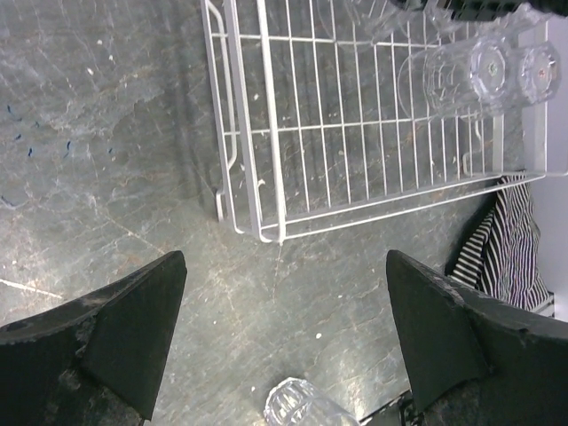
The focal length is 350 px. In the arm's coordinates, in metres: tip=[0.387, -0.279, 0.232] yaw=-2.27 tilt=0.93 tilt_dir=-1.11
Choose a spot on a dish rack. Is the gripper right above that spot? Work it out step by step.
Dish rack: pixel (322, 153)
Going straight down, the gripper lands at: (182, 221)
Error right in the picture ≈ 0.162 m
Error up in the picture ≈ 0.073 m
Picture right, in the arm's axes = (cos(yaw), sin(yaw)) = (cos(-2.27), sin(-2.27)) = (-0.644, -0.765)
Picture up, in the arm's axes = (-sin(yaw), cos(yaw)) = (0.765, -0.644)
Move = error right × picture right + error up × picture up = 0.162 × (-0.644, -0.765) + 0.073 × (0.765, -0.644) = (-0.048, -0.171) m
Target = tip + move = (0.387, -0.279) + (-0.048, -0.171) = (0.339, -0.450) m
Length of the move = √((-0.048)² + (-0.171)²) = 0.178 m
Lined up (within 0.02 m)? 0.178 ≥ 0.02, so no
